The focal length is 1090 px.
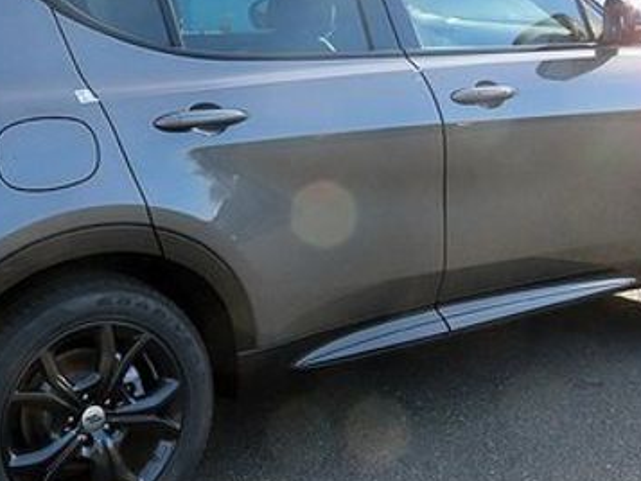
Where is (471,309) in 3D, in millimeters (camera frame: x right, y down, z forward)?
(500, 231, 3783)

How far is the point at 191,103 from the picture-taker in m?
3.05

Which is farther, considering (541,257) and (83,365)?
(541,257)

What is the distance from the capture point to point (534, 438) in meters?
3.82

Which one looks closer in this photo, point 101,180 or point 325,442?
point 101,180

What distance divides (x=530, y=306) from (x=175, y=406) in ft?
4.55

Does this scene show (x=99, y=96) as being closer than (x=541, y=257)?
Yes

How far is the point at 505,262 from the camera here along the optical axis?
12.6 feet

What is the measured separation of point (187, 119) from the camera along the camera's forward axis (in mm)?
3022

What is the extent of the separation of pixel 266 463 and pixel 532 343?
1.53m

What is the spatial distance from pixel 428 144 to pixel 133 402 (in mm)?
1233

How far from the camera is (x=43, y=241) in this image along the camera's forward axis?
2.76 meters

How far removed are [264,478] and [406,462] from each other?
471mm

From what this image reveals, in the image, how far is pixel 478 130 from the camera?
11.9 ft

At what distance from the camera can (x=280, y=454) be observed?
3.66 metres

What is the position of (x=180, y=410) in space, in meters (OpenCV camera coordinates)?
(-0.41, 0.49, 3.16)

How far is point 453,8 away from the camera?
3888 millimetres

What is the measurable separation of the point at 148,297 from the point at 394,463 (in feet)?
3.55

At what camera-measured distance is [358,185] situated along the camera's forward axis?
3.37m

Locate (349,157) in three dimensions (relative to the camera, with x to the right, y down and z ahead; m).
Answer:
(0.08, -0.25, 3.33)

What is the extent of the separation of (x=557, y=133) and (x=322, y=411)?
1.27 m
